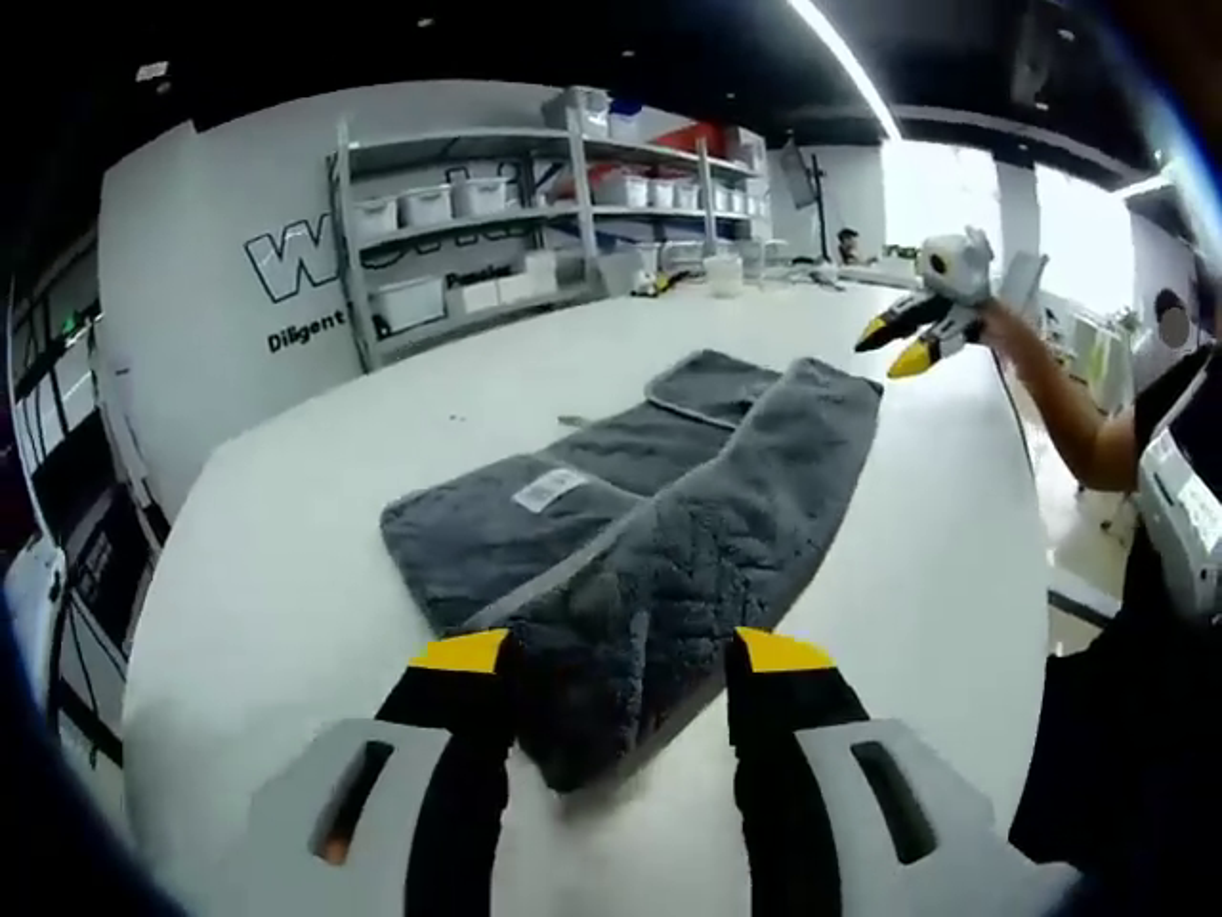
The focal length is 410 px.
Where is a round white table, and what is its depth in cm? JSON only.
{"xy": [287, 574], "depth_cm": 23.3}
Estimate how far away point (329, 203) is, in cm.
165.7
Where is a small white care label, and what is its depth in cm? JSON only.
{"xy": [548, 490], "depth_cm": 28.9}
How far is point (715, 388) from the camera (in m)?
0.431
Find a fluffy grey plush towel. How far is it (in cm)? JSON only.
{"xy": [650, 526], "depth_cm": 17.8}
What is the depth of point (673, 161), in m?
3.074
